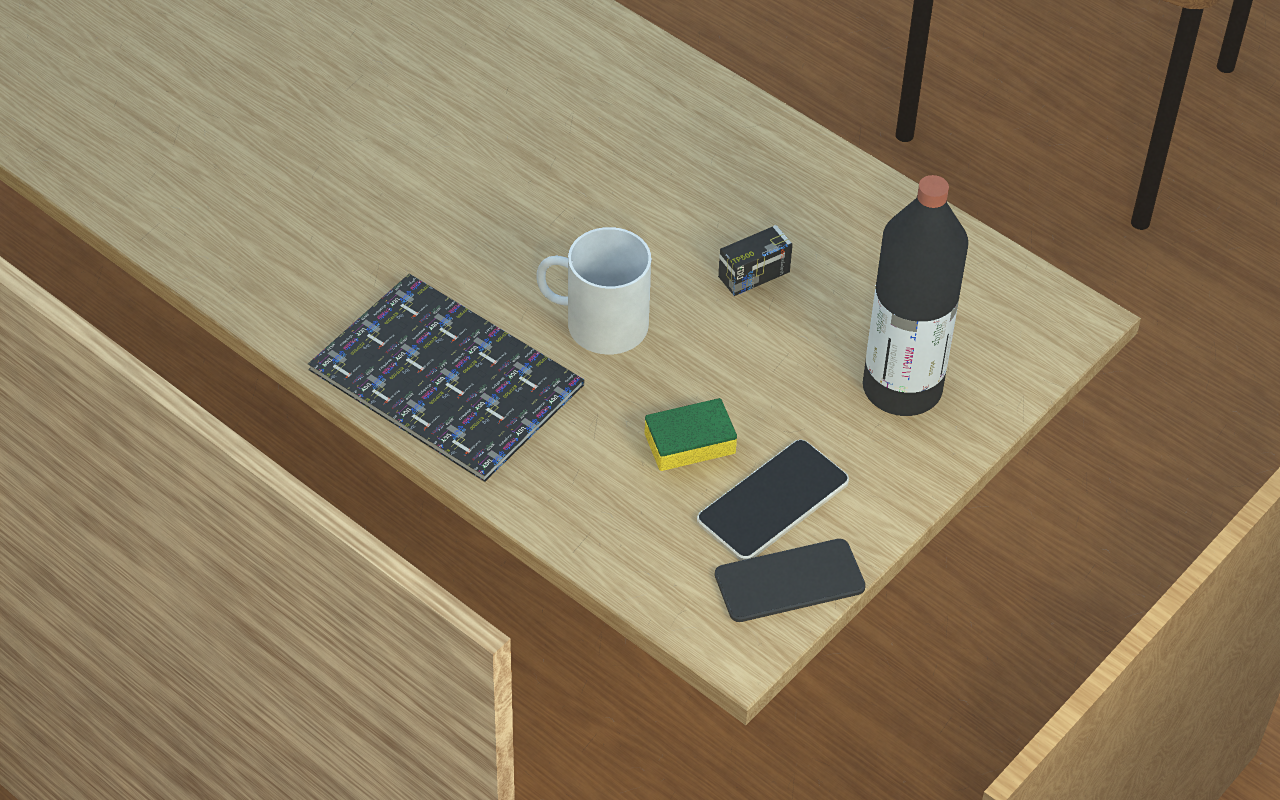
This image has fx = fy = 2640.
depth to the phone at pixel x=789, y=580 = 2.70 meters.
depth to the bottle at pixel x=915, y=303 = 2.71 meters.
depth to the mug at pixel x=604, y=289 = 2.82 meters.
depth to the surface at x=435, y=371 = 2.86 meters.
depth to the surface at x=256, y=237 = 3.00 meters.
depth to the surface at x=612, y=370 = 2.88 meters.
distance the surface at x=435, y=371 to the bottle at pixel x=915, y=303 = 0.53 meters.
more remote of the surface at x=362, y=374 and the surface at x=838, y=754 = The surface at x=838, y=754.
